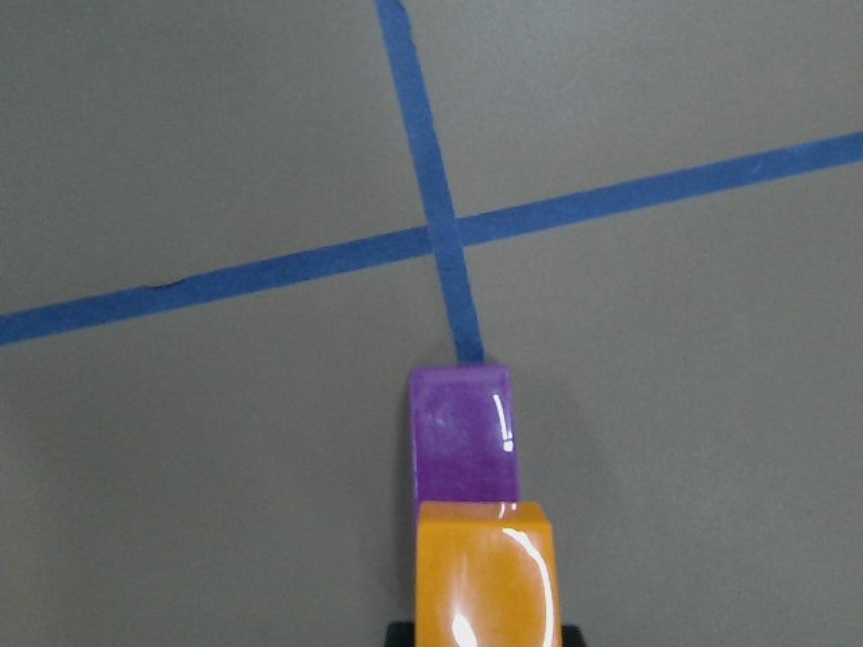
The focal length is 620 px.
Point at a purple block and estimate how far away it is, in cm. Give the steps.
Location: (461, 432)
Endpoints: (411, 441), (513, 433)
Size in the image = √((513 − 411)² + (441 − 433)²) = 102 px
True size ≈ 3.1 cm
Distance = focal length × true size / size in the image = 620 × 3.1 / 102 = 18.8 cm
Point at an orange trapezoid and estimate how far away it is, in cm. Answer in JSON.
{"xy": [484, 573], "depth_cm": 14.6}
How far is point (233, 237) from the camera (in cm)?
21.4
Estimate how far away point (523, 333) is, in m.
0.21
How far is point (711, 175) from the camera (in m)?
0.21
